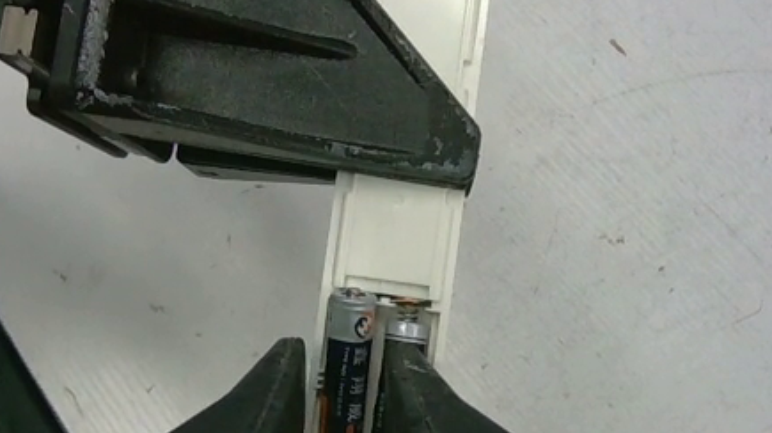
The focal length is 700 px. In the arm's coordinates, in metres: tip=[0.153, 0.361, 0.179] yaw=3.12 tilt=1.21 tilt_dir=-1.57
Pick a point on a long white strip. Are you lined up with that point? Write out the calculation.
Long white strip: pixel (393, 233)
Where the gripper would land if lowered straight down: (343, 360)
Offset right in the image ~ 0.010 m
Offset up in the image ~ 0.027 m
Image right, in the arm's axes = (cos(yaw), sin(yaw)) = (cos(3.12), sin(3.12)) = (-1.000, 0.022)
Image up, in the arm's axes = (-sin(yaw), cos(yaw)) = (-0.022, -1.000)
Move = offset right * image right + offset up * image up = 0.010 * (-1.000, 0.022) + 0.027 * (-0.022, -1.000) = (-0.011, -0.027) m
Target = tip + move = (0.153, 0.361) + (-0.011, -0.027) = (0.142, 0.334) m
Distance to move = sqrt((-0.011)**2 + (-0.027)**2) = 0.029 m
Lined up (within 0.02 m)? 0.029 >= 0.02, so no
